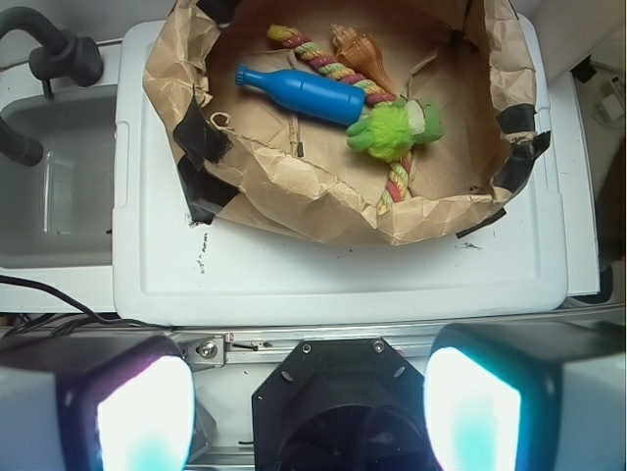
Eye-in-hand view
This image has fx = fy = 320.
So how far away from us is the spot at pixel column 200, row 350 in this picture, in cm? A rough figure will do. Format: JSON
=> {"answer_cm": 31}
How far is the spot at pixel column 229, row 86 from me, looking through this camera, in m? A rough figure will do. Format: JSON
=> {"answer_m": 0.33}
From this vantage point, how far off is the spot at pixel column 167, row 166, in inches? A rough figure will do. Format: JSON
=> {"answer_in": 13}
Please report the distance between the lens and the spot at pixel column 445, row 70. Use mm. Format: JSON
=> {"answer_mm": 301}
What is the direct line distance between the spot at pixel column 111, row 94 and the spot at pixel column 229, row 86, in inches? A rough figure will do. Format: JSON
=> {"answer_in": 6}
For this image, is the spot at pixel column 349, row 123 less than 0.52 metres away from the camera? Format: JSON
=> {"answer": true}
